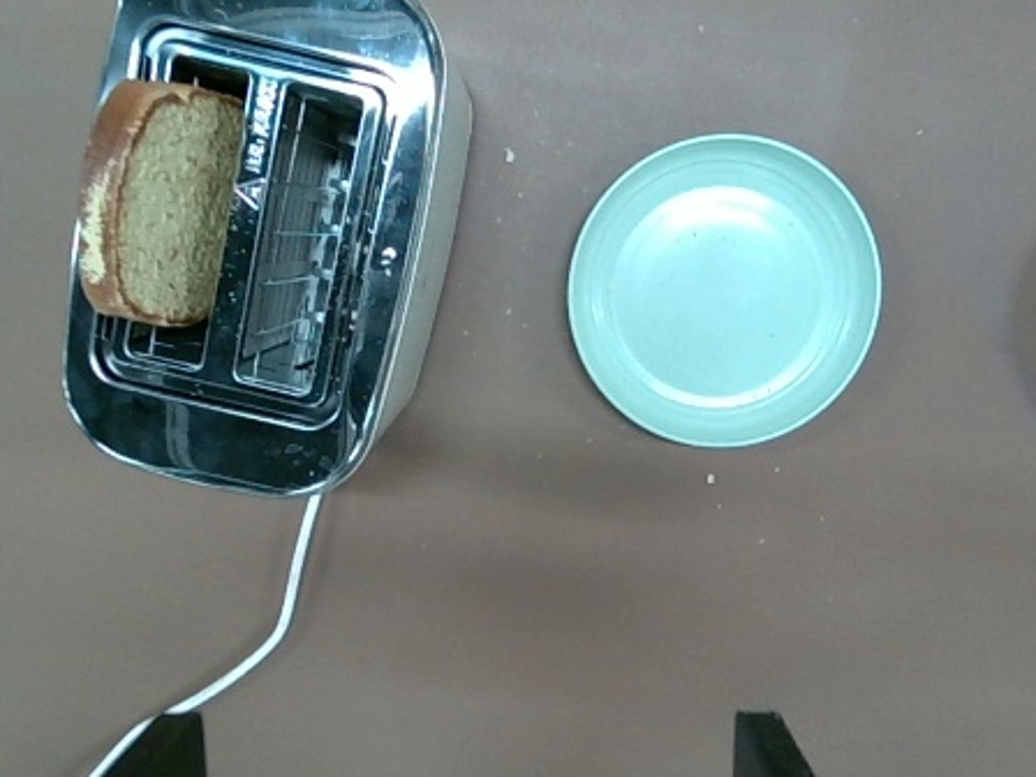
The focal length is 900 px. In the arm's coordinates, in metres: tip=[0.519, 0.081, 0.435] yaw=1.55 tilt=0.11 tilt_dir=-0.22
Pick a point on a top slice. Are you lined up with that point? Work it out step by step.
Top slice: pixel (160, 163)
Where the gripper would land: (528, 355)
Offset right in the picture ~ -0.146 m
Offset up in the picture ~ 0.117 m
Picture right, in the arm's axes = (cos(yaw), sin(yaw)) = (cos(1.55), sin(1.55)) = (0.021, 1.000)
Picture up, in the arm's axes = (-sin(yaw), cos(yaw)) = (-1.000, 0.021)
Move = offset right * picture right + offset up * picture up = -0.146 * (0.021, 1.000) + 0.117 * (-1.000, 0.021) = (-0.120, -0.144) m
New position = tip + move = (0.519, 0.081) + (-0.120, -0.144) = (0.399, -0.063) m
Distance to move = sqrt((-0.120)**2 + (-0.144)**2) = 0.187 m
Lined up (within 0.02 m)? 0.187 >= 0.02, so no
